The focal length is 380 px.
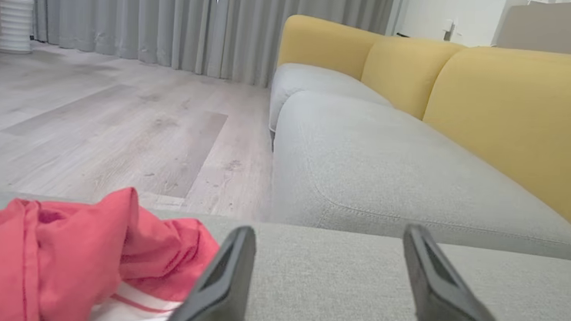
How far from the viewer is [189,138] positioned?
69.90 inches

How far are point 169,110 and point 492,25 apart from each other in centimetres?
169.0

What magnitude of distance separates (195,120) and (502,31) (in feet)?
5.120

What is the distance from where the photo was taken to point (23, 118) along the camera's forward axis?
1.633 meters

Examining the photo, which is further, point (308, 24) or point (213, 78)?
point (213, 78)

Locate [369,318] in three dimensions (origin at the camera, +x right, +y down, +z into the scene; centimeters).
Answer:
(6.0, 11.2, 25.3)

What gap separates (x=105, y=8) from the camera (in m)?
3.388

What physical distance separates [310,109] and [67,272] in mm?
1018

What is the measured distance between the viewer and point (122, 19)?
341.9cm

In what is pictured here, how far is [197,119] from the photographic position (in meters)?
2.095

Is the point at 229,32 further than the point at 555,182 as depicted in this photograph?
Yes

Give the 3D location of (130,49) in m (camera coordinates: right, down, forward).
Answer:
(-1.312, -0.935, 3.496)

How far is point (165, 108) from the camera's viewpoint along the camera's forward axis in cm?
221.3

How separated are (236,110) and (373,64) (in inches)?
36.30

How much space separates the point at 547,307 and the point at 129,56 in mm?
3708

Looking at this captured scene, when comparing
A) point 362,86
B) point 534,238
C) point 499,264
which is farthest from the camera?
point 362,86

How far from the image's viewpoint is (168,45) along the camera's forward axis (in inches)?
137.63

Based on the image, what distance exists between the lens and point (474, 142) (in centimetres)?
116.4

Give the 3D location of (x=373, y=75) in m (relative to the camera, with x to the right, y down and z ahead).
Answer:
(0.557, -0.527, 2.396)

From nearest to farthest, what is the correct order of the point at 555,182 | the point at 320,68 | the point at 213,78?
the point at 555,182
the point at 320,68
the point at 213,78

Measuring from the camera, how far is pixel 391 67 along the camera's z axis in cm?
209.1

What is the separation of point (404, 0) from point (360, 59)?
2.785 feet

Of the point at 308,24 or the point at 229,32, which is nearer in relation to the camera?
the point at 308,24
